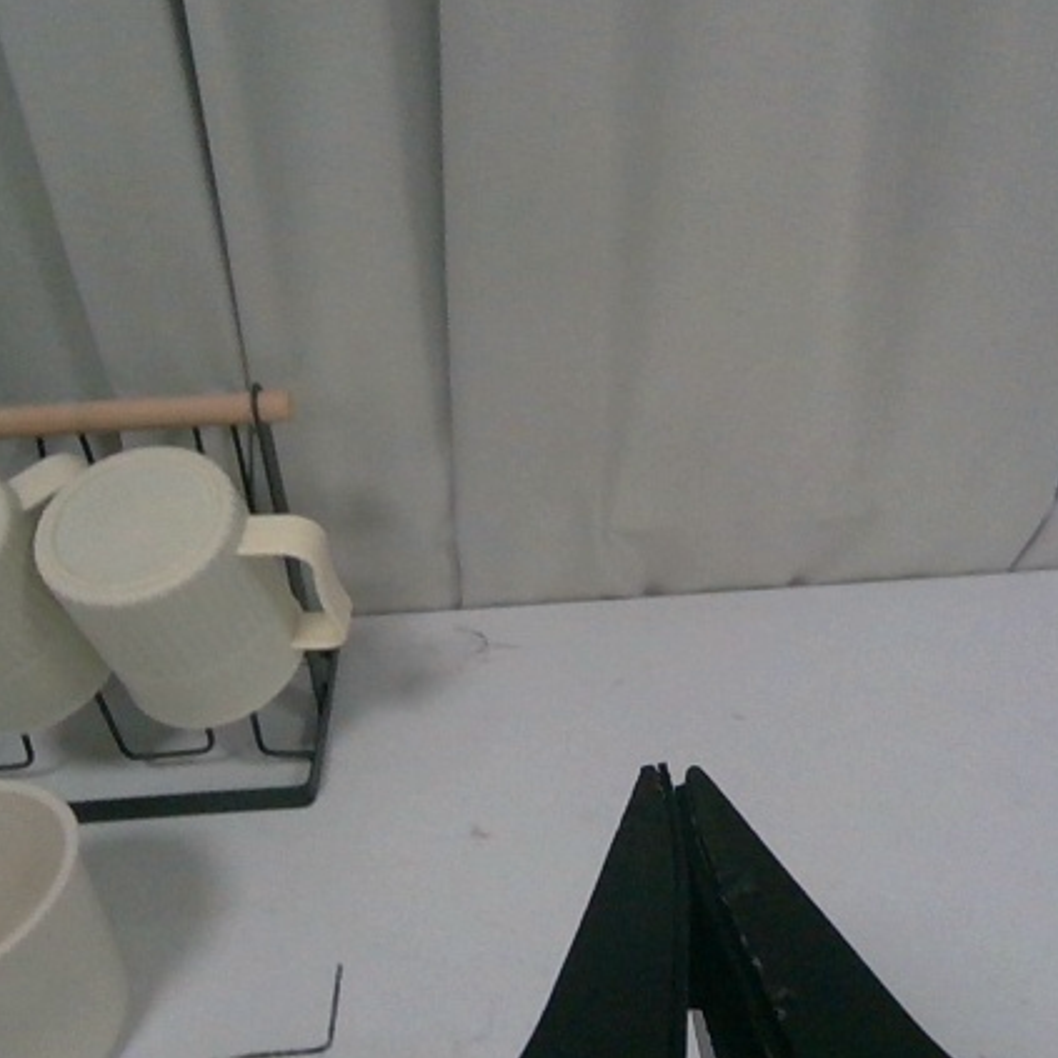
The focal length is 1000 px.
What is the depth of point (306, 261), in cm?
44.4
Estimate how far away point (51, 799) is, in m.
0.35
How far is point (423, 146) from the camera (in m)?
0.42
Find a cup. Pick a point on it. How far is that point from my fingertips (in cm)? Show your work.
Where the fingertips would meet: at (629, 785), depth ≈ 10.0 cm
Cup: at (153, 551), depth ≈ 36.3 cm
Ahead = object depth - fingertip depth = 36.3 - 10.0 = 26.3 cm
Right of the fingertips ≈ -15.3 cm
Down from the fingertips ≈ -2.6 cm
Distance = √(ahead² + right² + down²) = √(26.3² + (-15.3)² + (-2.6)²) = 30.5 cm
